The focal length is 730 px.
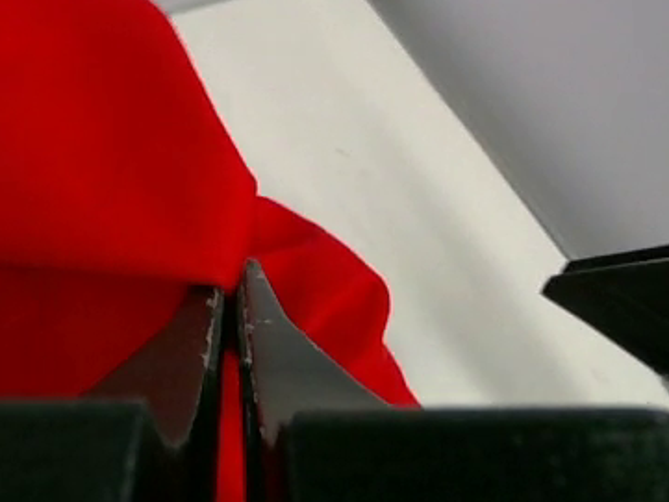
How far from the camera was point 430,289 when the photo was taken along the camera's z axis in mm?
775

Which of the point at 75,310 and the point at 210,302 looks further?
the point at 75,310

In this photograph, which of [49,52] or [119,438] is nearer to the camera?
[119,438]

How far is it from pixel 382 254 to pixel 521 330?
0.17m

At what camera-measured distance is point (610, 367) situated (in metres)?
0.83

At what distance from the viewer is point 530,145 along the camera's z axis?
0.92 m

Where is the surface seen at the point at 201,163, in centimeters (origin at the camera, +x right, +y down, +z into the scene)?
(-2.7, -1.7, 14.3)

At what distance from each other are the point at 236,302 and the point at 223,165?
0.04m

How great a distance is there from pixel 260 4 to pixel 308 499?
2.895 ft

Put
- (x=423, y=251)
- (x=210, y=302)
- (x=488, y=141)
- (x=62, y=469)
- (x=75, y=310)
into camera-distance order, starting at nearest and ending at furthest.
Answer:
(x=62, y=469) < (x=210, y=302) < (x=75, y=310) < (x=423, y=251) < (x=488, y=141)

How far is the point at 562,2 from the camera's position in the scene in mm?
816

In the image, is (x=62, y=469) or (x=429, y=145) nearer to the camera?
(x=62, y=469)

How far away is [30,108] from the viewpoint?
0.14m

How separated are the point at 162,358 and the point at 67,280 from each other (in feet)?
0.19

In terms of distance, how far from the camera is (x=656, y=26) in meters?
0.76

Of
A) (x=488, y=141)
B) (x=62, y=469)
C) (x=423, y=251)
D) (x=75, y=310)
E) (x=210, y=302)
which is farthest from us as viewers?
(x=488, y=141)

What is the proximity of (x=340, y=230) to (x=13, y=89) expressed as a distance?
62.9 cm

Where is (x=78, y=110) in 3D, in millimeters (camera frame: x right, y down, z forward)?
(-52, -29, 140)

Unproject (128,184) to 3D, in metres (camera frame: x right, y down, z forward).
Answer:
(-0.040, -0.013, 0.138)

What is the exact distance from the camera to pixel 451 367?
0.74 meters

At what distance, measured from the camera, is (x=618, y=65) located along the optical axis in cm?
80.3

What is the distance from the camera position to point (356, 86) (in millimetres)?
858
